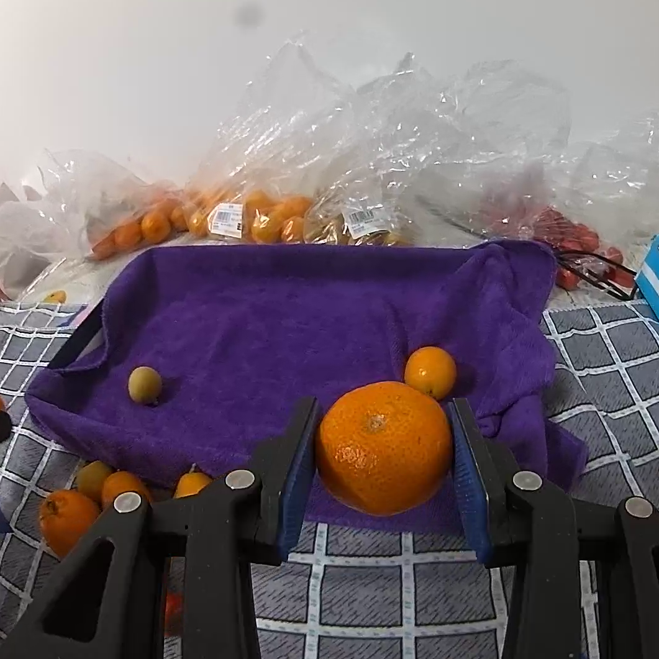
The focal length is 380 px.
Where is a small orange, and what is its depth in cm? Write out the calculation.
Position in the image: (430, 371)
Edges: (409, 359), (454, 381)
Apparent span = sqrt((454 - 409)^2 + (381 - 359)^2) = 50 px
Physical span: about 2.9 cm
Depth = focal length * physical span / apparent span = 380 * 2.9 / 50 = 22.0 cm
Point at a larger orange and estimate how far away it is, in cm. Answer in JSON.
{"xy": [384, 438], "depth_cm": 9.3}
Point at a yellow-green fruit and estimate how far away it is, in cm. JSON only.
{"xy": [143, 382], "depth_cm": 21.4}
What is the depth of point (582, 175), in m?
0.368
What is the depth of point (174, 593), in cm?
12.2
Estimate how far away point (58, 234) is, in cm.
32.3
